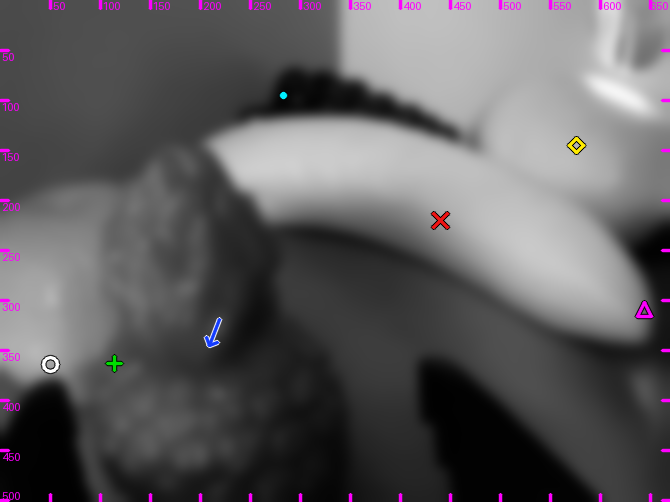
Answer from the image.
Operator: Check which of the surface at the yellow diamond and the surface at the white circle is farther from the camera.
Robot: The surface at the yellow diamond
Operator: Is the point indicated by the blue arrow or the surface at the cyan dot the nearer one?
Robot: The point indicated by the blue arrow
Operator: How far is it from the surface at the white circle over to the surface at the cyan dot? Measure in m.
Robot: 0.15 m
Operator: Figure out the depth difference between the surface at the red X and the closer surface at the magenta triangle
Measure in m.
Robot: 0.03 m
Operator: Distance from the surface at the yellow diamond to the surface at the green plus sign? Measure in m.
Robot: 0.15 m
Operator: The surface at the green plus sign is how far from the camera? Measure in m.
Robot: 0.09 m
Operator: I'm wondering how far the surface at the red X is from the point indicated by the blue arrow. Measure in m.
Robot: 0.11 m
